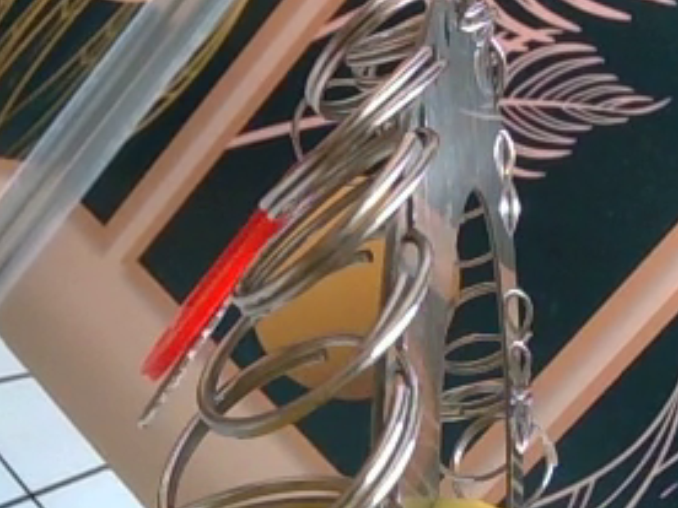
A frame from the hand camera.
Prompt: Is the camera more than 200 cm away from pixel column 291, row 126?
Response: No.

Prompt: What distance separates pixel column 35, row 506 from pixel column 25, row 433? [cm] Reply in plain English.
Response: Straight-line distance, pixel column 35, row 506 to pixel column 25, row 433: 7.1 cm.

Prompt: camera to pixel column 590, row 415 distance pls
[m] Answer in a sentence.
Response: The z-distance from the camera to pixel column 590, row 415 is 0.708 m.

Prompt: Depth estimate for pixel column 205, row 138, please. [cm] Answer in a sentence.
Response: Pixel column 205, row 138 appears at a camera distance of 81.5 cm.

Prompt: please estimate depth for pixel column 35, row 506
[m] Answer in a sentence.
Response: Pixel column 35, row 506 has a depth from the camera of 0.683 m.

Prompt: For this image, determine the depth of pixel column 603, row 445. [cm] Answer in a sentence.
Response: The camera is separated from pixel column 603, row 445 by 70.5 cm.

